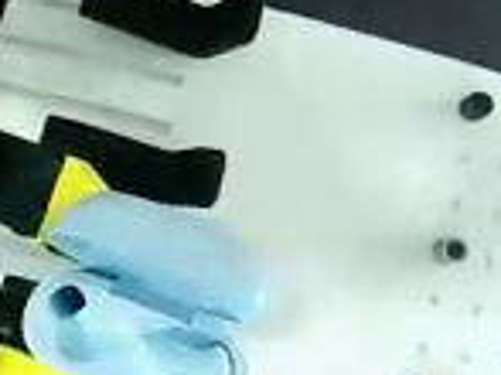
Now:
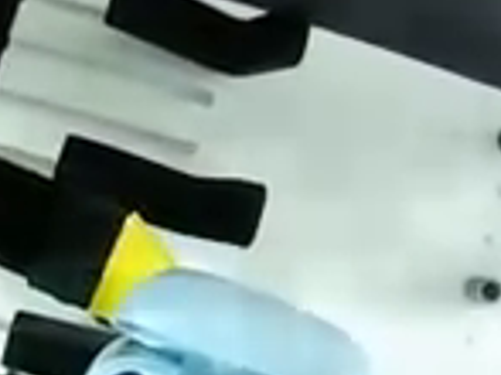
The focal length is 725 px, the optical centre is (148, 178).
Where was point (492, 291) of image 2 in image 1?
[458, 251]
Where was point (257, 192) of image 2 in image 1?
[217, 158]
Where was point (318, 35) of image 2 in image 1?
[270, 15]
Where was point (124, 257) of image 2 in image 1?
[66, 191]
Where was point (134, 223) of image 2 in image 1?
[71, 159]
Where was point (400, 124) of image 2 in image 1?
[360, 96]
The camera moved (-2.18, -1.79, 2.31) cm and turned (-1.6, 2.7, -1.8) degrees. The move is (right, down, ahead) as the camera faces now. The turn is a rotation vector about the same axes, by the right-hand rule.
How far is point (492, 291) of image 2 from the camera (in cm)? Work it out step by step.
In image 1: (458, 251)
Lens distortion: too large to triangulate
Estimated depth ~ 24.9 cm
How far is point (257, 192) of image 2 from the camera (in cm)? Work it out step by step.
In image 1: (217, 158)
Lens distortion: small
Corrected for the turn = (217, 158) rotated by (1.6, -2.7, 1.8) degrees = (184, 139)
Shift in x = 184 - 257 = -73 px
Pixels from centre = 184 - 148 = 36 px
Depth = (focal length * move right - pixels from centre * move ahead) / shift = (725 * (-2.18) - 36 * 2.31) / (-73) = (-1580.5 - 83.16) / (-73) = -1663.66 / (-73) = 22.8 cm
